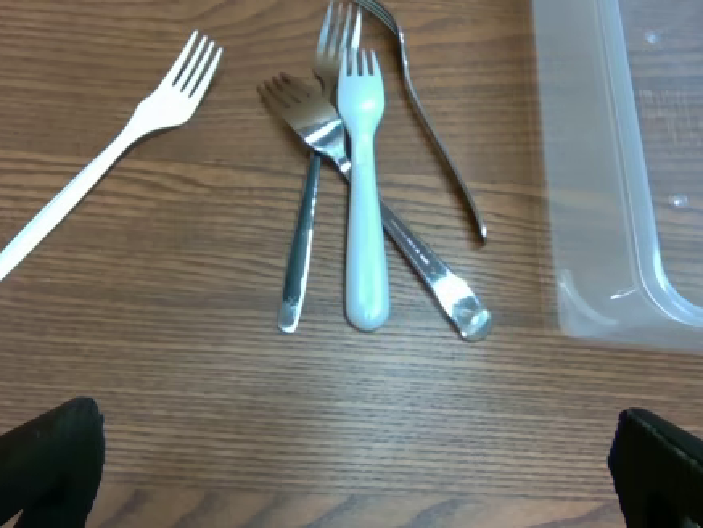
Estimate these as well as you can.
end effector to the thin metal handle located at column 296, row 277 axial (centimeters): 16.1
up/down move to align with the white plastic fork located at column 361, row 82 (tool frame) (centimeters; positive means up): 2.3
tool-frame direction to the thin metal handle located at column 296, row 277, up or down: down
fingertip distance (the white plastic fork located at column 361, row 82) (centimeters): 22.5
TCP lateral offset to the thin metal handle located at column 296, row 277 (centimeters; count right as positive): -3.2
